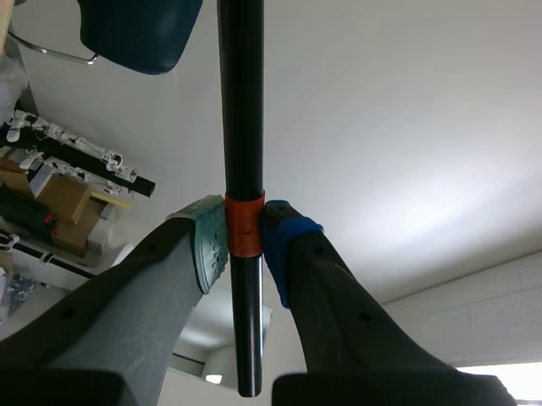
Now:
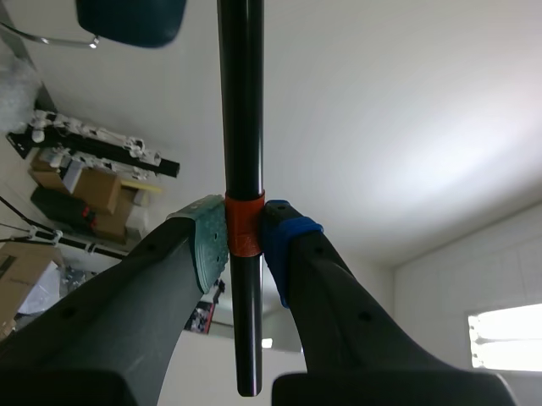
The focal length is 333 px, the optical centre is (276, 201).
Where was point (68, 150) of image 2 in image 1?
[41, 153]
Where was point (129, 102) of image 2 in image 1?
[115, 117]
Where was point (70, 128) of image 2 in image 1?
[49, 133]
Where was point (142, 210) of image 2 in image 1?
[108, 224]
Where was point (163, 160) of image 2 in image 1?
[138, 177]
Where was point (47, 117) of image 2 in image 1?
[27, 118]
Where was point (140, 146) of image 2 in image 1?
[117, 161]
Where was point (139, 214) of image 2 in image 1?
[104, 228]
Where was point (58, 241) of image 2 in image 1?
[13, 246]
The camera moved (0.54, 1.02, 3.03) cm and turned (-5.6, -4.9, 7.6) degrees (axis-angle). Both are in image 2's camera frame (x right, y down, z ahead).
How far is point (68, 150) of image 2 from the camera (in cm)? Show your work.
Match in image 1: (41, 153)
Lens distortion: small
Corrected for the turn = (41, 153) rotated by (5.6, 4.9, -7.6) degrees = (72, 152)
Shift in x = 72 - 68 = 4 px, too small to triangulate
Estimated depth: about 174.7 cm
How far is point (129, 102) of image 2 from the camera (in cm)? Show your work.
Match in image 1: (115, 117)
Lens distortion: small
Corrected for the turn = (115, 117) rotated by (5.6, 4.9, -7.6) degrees = (134, 106)
Shift in x = 134 - 129 = 5 px, too small to triangulate
Estimated depth: about 155.0 cm
